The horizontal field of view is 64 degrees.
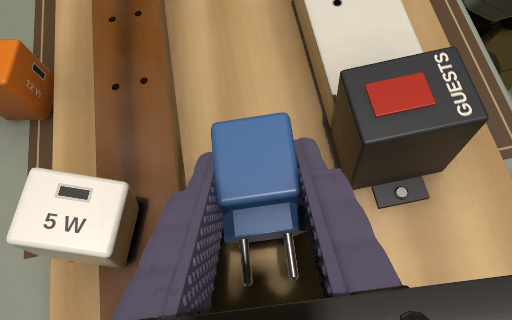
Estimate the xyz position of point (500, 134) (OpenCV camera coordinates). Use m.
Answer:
(0.156, -0.016, 0.261)

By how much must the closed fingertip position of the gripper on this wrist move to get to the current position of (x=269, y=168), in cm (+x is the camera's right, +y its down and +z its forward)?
(0.4, 0.0, -3.8)

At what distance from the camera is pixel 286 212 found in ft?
0.558

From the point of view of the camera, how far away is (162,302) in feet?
0.326

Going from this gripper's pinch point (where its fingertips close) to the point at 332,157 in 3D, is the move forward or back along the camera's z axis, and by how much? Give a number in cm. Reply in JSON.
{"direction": "forward", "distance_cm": 4.6}

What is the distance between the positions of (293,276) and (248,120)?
0.226 feet

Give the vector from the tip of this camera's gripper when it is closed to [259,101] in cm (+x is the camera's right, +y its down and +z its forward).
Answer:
(0.1, -4.3, 6.7)

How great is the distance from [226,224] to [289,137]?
46mm

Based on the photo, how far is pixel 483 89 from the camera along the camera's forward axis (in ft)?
0.900

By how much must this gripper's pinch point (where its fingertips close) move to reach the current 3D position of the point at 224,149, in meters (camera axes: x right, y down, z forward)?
(-0.015, -0.008, -0.032)

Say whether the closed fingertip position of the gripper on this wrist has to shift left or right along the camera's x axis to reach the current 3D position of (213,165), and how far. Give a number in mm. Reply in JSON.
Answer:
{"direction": "left", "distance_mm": 20}

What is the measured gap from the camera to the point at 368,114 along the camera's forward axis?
0.188 metres

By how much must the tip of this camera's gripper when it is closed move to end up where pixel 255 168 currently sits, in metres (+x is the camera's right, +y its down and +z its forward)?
(-0.002, 0.000, -0.037)

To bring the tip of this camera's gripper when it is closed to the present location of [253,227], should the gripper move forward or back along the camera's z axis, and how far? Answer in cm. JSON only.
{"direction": "back", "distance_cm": 3.9}

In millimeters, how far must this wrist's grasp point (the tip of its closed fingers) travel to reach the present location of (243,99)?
83

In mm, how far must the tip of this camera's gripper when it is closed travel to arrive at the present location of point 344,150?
53

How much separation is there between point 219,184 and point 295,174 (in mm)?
32

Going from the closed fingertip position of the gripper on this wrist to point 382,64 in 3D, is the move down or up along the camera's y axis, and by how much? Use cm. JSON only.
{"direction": "up", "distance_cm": 5.0}

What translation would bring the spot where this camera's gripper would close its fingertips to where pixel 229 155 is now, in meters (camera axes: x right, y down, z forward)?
(-0.013, -0.006, -0.034)

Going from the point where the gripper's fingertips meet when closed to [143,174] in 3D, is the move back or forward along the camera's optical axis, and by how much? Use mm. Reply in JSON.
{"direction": "forward", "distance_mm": 32}
